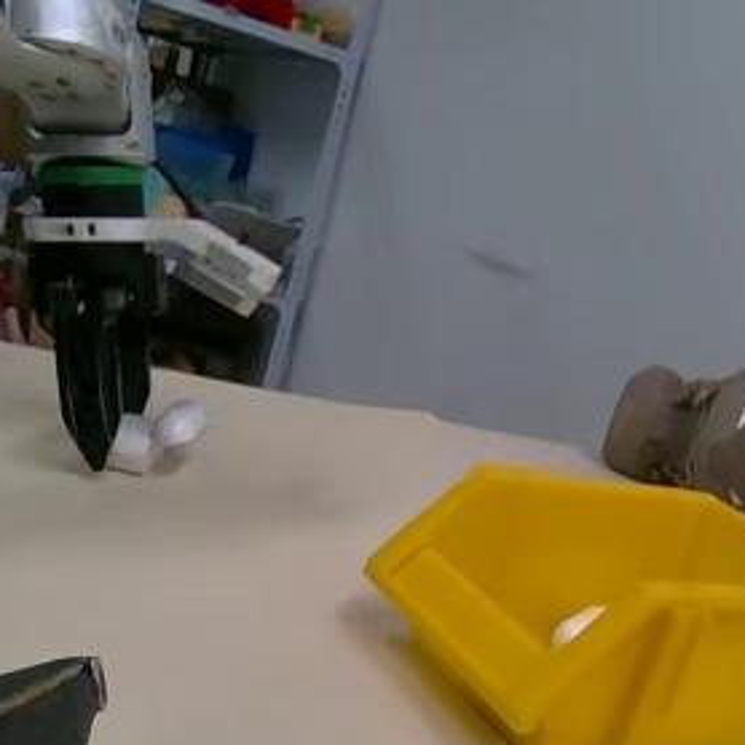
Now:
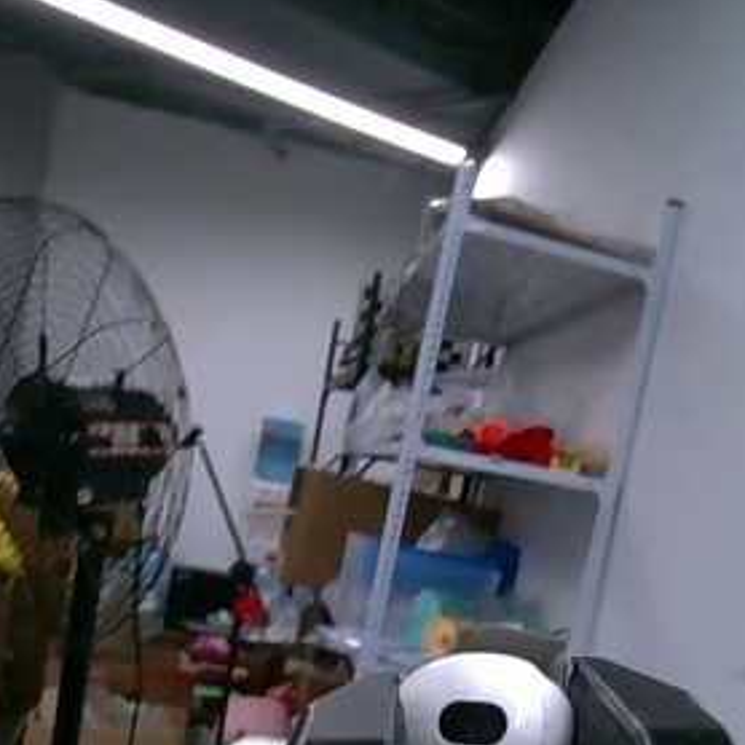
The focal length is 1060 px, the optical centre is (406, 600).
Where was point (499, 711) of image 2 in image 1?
moved
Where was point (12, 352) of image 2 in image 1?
out of view
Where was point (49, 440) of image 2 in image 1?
out of view
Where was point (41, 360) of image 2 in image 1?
out of view
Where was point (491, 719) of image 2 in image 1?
moved
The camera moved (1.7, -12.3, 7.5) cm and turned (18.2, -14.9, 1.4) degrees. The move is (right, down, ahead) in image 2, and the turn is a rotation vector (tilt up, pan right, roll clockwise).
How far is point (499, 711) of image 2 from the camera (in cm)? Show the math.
Match in image 1: it moved, so can't triangulate
Depth by eye ≈ 10.0 cm
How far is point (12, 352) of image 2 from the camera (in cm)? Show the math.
Match in image 1: out of view, so can't triangulate
Depth by eye ≈ 106.6 cm
